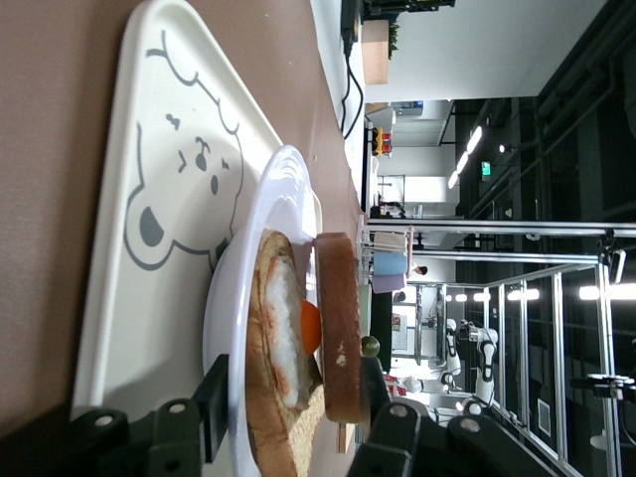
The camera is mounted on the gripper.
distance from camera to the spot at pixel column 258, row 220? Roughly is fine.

0.17 metres.

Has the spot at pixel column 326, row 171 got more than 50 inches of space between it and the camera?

No.

